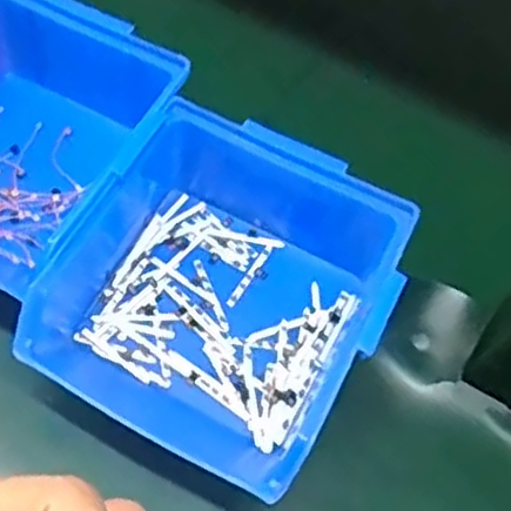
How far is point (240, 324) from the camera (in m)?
0.32
